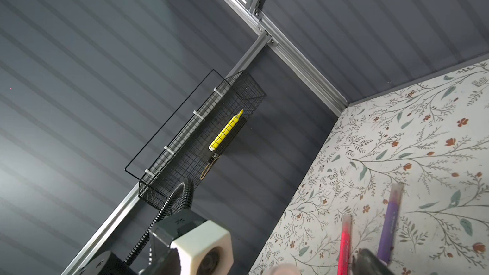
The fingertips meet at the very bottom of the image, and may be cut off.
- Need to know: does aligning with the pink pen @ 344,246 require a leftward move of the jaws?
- No
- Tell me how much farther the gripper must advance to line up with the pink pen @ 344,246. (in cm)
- About 20.0 cm
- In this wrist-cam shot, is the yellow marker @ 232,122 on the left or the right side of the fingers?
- Left
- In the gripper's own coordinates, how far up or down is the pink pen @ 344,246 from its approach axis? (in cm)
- Down 23.8 cm
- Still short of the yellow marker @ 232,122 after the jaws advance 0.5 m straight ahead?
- No
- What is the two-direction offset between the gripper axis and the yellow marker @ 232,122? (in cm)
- Left 9.2 cm; down 10.5 cm
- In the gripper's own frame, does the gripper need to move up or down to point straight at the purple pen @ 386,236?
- Down
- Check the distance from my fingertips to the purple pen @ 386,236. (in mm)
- About 306 mm
